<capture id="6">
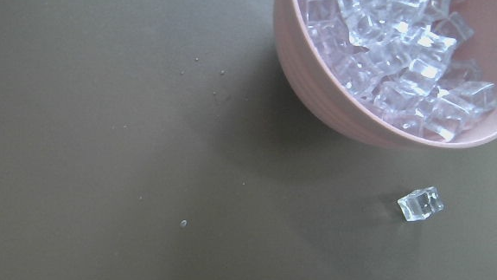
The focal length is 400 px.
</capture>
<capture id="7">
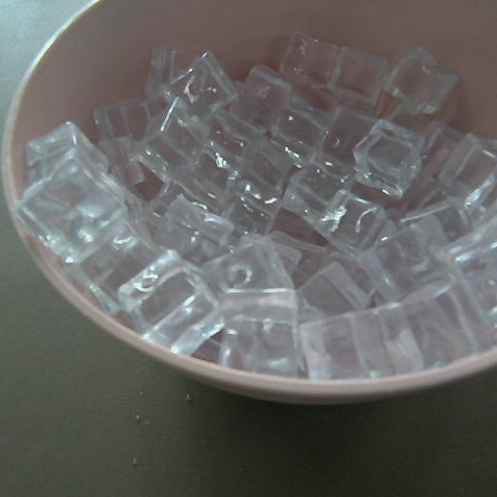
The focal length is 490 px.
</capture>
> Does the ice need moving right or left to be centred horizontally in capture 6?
left
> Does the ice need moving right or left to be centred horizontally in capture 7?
left
